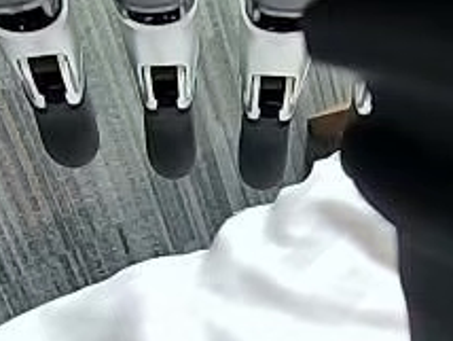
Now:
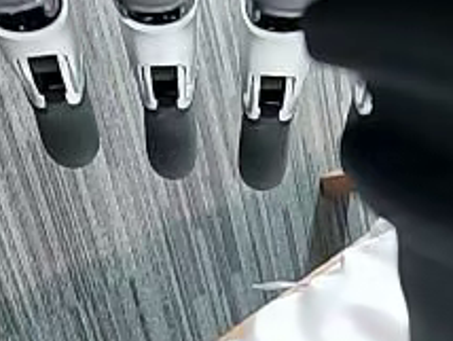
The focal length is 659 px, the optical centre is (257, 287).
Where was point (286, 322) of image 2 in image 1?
[254, 238]
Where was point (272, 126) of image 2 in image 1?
on the gripper
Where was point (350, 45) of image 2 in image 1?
on the gripper
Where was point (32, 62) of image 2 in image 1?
on the gripper
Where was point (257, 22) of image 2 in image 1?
on the gripper
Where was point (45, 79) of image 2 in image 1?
on the gripper
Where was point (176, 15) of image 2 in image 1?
on the gripper
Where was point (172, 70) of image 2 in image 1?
on the gripper
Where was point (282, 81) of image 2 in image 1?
on the gripper
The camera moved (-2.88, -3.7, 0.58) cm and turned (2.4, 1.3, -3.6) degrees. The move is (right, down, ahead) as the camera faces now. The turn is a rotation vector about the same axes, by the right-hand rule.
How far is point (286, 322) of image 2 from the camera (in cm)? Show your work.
Match in image 1: (254, 238)
Lens distortion: small
Corrected for the turn = (254, 238) rotated by (-2.4, -1.3, 3.6) degrees = (241, 265)
Shift in y = 265 - 322 = -57 px
Pixels from centre = 265 - 287 = -22 px
Depth = (focal length * move down - pixels from centre * move ahead) / shift = (659 * (-3.7) - (-22) * 0.58) / (-57) = (-2438.3 - (-12.76)) / (-57) = -2425.54 / (-57) = 42.6 cm
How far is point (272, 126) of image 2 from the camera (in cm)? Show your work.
Match in image 1: it moves with the camera, so can't triangulate
Depth by eye: about 16.3 cm
